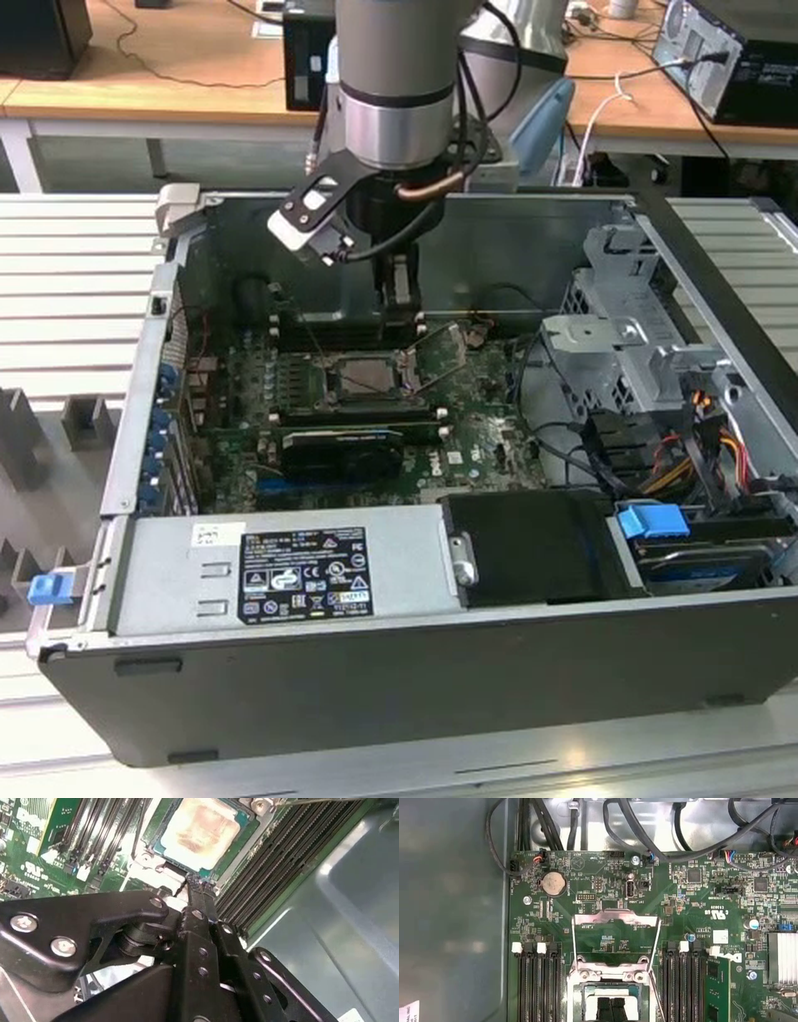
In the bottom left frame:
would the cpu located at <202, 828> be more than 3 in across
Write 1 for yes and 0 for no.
0
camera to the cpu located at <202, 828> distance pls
Somewhere near 0.181 m.
